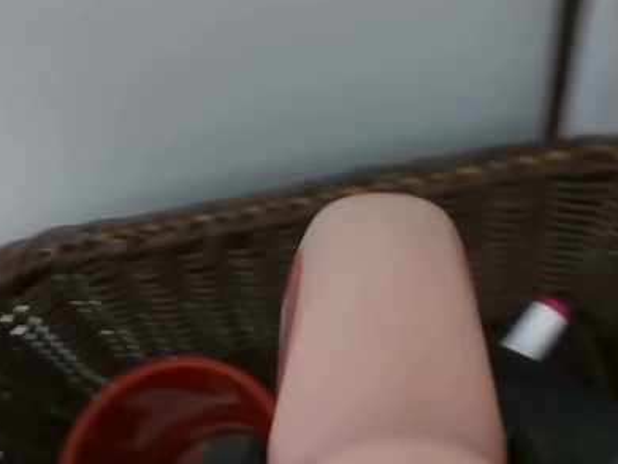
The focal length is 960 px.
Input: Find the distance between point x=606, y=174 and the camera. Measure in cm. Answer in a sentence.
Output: Seen from the camera, point x=606, y=174 lies at a depth of 38.4 cm.
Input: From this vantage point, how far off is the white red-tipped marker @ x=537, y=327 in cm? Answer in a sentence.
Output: The estimated depth of the white red-tipped marker @ x=537, y=327 from the camera is 44.1 cm.
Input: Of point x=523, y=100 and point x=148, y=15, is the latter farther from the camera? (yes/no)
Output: no
